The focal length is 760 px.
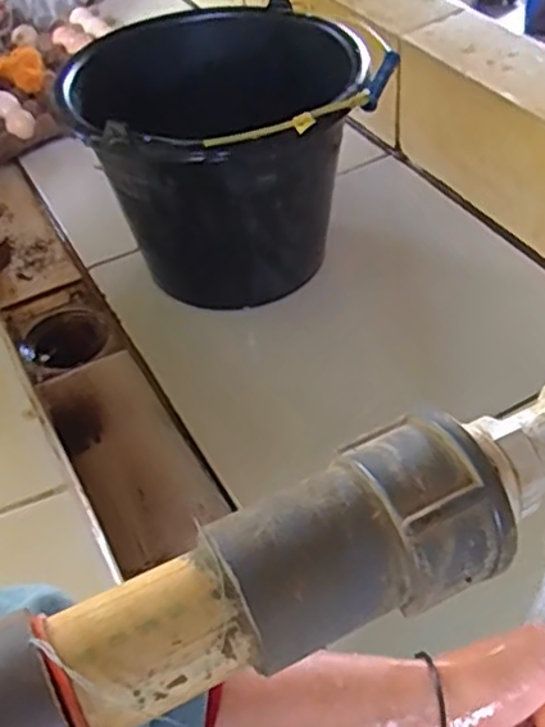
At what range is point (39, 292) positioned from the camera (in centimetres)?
81.0

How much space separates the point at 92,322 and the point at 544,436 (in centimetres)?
66.1

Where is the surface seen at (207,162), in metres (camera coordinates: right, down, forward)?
(-0.050, -0.154, 0.588)

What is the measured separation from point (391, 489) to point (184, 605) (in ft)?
0.15

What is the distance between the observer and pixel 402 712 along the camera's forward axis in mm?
299

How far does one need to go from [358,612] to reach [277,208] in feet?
1.77

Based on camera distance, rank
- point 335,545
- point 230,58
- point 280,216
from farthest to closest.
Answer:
1. point 230,58
2. point 280,216
3. point 335,545

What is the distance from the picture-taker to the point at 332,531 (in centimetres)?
14.8

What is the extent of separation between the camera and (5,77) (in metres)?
1.04

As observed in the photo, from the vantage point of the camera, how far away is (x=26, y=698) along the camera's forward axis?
127 mm

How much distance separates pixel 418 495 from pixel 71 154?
0.91 meters

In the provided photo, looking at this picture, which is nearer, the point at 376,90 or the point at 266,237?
the point at 376,90

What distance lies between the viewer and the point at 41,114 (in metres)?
0.99

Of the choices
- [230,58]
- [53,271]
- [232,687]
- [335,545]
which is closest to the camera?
[335,545]

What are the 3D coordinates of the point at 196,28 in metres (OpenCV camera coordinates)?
(-0.072, -0.322, 0.747)

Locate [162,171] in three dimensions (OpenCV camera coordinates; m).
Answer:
(-0.087, -0.153, 0.613)

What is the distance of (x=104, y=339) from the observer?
76.5 cm

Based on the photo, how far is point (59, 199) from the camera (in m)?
0.96

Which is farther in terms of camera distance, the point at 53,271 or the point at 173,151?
the point at 53,271

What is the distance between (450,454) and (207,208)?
498mm

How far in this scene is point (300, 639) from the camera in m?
0.15

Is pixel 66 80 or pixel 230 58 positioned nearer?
pixel 66 80

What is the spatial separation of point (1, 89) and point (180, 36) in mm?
416
